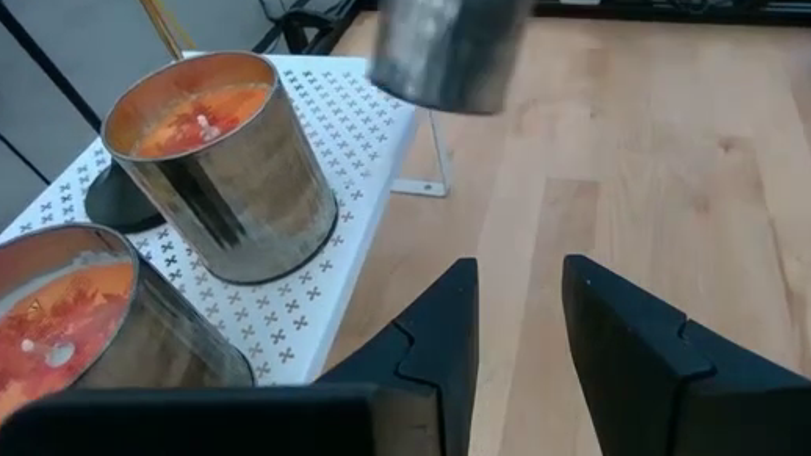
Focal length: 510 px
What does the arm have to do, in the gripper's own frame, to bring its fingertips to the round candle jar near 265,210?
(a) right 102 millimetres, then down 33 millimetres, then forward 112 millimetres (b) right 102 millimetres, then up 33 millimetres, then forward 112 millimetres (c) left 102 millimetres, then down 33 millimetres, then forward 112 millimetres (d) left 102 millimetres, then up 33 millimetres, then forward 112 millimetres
(c)
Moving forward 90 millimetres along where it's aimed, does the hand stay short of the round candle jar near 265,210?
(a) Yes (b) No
(a)
